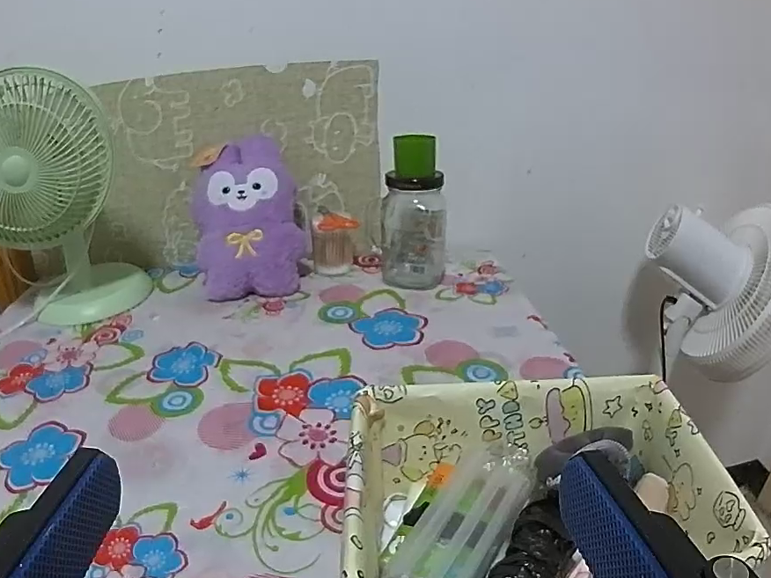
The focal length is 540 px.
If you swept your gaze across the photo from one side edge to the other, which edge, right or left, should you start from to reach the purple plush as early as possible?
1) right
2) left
2

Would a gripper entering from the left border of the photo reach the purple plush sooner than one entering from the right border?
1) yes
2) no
1

